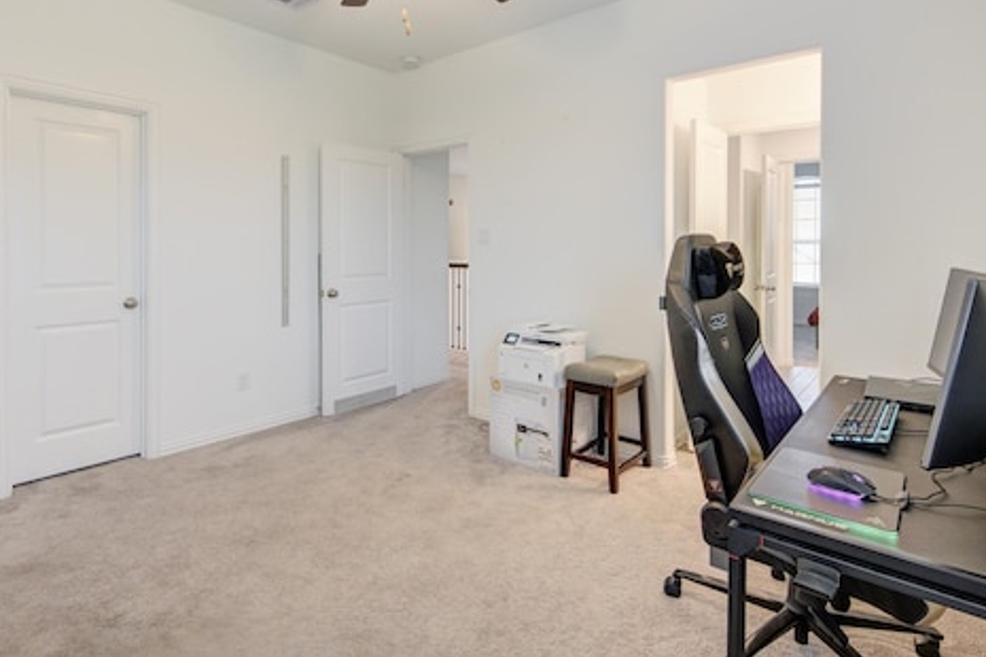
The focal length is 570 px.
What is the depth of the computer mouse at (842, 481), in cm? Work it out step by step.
Edge pixels: (808, 471), (877, 491)
Actual size ≈ 14.6 cm
Size in pixels = √((877 − 808)² + (491 − 471)²) = 72 px
Depth = focal length × actual size ÷ size in pixels = 570 × 14.6 ÷ 72 = 115.6 cm
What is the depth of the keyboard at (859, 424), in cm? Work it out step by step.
Edge pixels: (836, 422), (895, 431)
Actual size ≈ 15.9 cm
Size in pixels = √((895 − 836)² + (431 − 422)²) = 60 px
Depth = focal length × actual size ÷ size in pixels = 570 × 15.9 ÷ 60 = 151.1 cm
